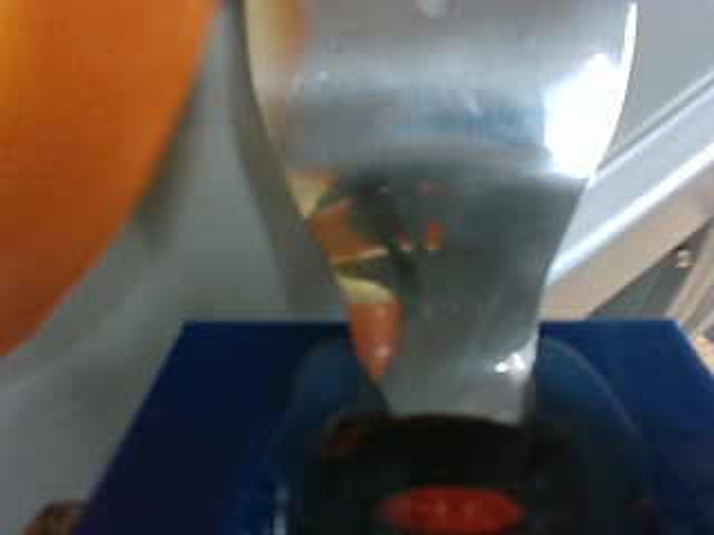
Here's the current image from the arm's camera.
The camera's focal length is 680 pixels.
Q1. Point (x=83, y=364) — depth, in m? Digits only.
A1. 0.100

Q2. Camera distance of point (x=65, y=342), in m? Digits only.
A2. 0.100

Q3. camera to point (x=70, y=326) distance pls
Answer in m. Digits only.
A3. 0.100

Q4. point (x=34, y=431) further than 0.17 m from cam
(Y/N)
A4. N

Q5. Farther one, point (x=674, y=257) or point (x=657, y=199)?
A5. point (x=674, y=257)

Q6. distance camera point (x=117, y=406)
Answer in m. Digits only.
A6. 0.100

